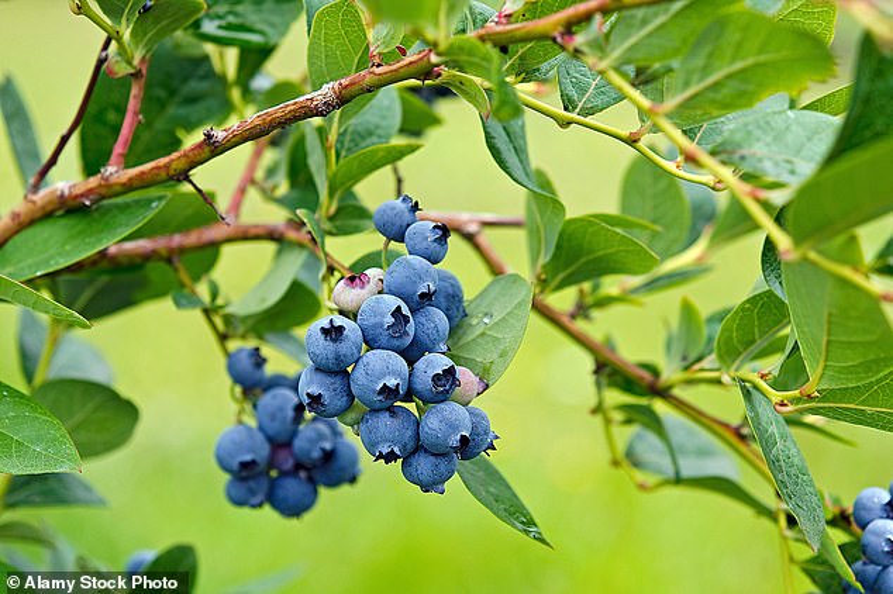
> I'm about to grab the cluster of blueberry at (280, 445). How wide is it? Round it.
4cm
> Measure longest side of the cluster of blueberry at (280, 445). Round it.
6cm
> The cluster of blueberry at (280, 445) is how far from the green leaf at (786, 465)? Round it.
18cm
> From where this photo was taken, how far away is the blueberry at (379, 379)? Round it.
37cm
